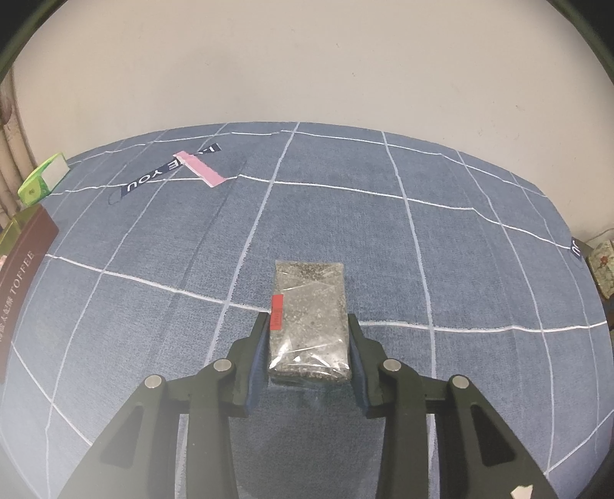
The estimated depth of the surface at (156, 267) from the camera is 15 centimeters.
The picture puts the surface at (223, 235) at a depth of 17 centimeters.
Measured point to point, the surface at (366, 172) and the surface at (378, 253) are 11 centimeters apart.
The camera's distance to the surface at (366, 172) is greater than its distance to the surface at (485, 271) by 7 centimeters.
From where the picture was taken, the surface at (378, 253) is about 16 centimeters away.
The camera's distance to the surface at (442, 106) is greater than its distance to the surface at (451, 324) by 12 centimeters.
